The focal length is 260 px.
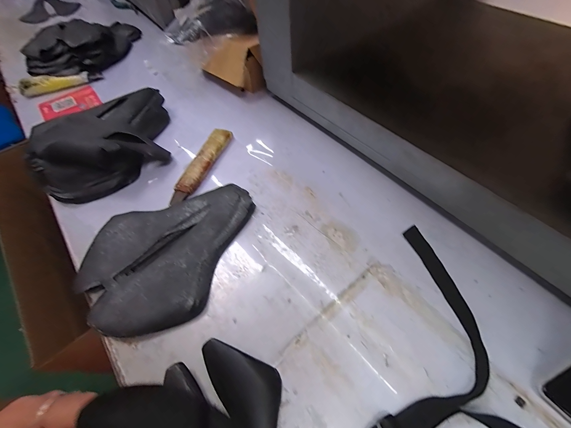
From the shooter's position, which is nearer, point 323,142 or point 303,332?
point 303,332

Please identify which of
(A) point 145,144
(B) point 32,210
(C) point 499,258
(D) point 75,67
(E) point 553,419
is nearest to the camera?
(E) point 553,419

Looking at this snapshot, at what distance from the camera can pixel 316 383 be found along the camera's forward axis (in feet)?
0.963

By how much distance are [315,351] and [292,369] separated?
33 millimetres

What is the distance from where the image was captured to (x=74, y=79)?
63.9 centimetres

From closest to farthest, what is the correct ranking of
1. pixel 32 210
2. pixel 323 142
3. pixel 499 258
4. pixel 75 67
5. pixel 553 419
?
pixel 553 419 → pixel 499 258 → pixel 323 142 → pixel 75 67 → pixel 32 210

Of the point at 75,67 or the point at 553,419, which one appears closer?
the point at 553,419

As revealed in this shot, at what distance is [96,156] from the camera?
0.426m

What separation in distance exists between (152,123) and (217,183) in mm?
207

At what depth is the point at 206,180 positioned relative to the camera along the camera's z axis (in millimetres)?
464

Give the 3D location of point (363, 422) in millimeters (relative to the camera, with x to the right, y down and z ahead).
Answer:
(80, 215, 272)

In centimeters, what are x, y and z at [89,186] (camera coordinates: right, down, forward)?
(-32.7, -4.6, 44.0)

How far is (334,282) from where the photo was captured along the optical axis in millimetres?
355

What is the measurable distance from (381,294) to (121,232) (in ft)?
1.244

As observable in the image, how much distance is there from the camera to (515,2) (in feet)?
1.912

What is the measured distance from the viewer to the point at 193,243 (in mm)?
373

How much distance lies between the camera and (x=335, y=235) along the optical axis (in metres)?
0.394

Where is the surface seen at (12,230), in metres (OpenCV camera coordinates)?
(-1.203, 0.073, 1.166)

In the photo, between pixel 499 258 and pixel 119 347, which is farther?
pixel 499 258

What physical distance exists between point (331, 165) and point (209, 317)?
31.9 centimetres

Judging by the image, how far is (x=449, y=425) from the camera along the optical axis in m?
0.267

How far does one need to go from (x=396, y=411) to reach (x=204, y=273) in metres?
0.272

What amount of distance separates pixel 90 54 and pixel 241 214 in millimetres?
606
